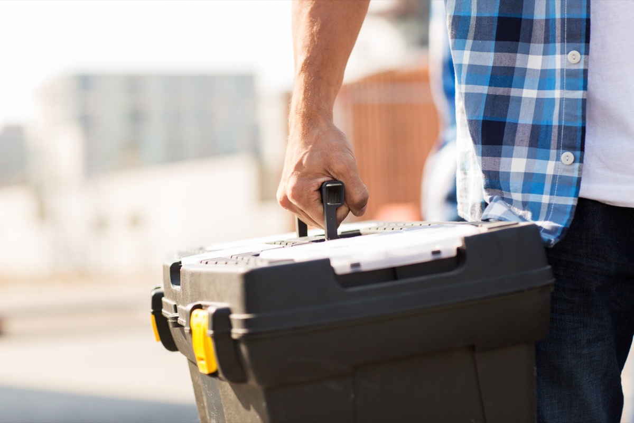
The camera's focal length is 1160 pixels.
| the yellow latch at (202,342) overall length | 6 cm |
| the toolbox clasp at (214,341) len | 7 cm |
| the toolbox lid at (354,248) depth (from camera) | 104 cm |
